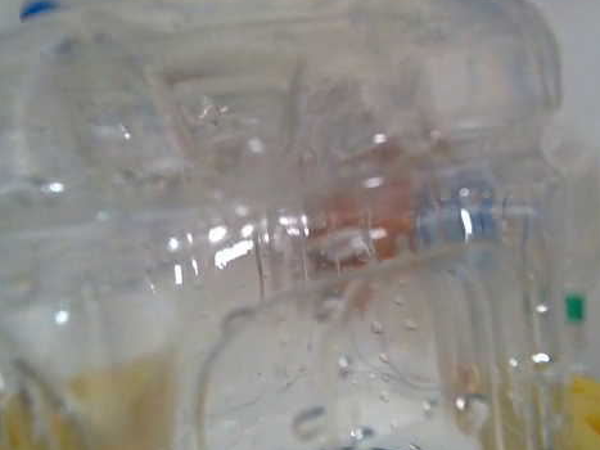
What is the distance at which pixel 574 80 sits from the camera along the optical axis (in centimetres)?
42.9

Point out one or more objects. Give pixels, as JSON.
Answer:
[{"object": "clear bottle", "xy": [302, 211]}]

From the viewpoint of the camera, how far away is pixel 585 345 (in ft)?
1.18

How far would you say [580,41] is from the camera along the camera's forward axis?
1.453ft

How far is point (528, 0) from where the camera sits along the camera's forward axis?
44.8cm

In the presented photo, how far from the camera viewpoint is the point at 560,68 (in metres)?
0.43
